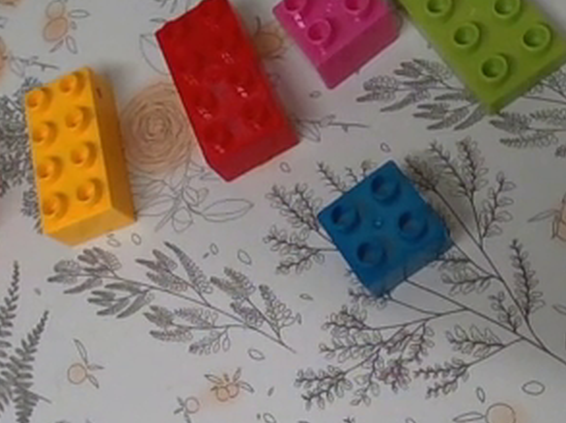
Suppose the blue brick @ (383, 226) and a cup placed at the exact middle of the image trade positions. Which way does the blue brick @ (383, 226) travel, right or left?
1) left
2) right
1)

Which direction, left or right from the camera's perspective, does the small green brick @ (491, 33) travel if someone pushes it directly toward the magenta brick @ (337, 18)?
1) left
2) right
1)

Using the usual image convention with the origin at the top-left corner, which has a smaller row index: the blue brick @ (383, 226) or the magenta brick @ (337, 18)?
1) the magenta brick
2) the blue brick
1)

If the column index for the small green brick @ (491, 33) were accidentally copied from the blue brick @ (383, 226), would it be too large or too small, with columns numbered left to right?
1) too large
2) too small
2)

